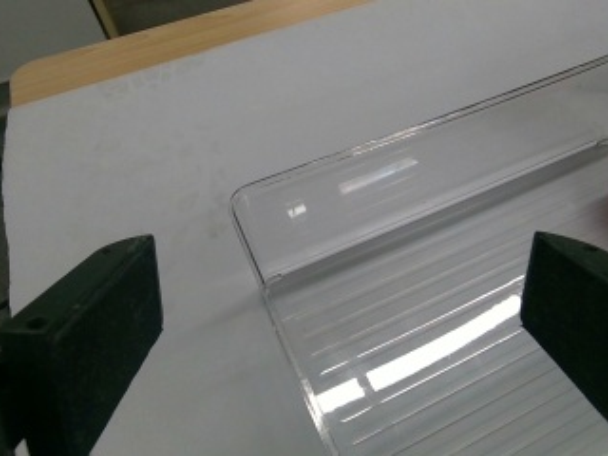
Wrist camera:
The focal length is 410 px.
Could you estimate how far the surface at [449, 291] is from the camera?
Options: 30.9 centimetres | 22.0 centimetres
22.0 centimetres
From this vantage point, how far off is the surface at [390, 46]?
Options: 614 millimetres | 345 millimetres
345 millimetres
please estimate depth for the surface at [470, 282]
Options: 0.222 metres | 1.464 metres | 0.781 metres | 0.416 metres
0.222 metres
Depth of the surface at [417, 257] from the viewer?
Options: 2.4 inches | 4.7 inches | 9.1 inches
9.1 inches
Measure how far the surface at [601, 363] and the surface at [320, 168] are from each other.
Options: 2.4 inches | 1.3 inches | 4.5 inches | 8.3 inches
8.3 inches
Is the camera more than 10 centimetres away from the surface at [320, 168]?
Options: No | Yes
Yes
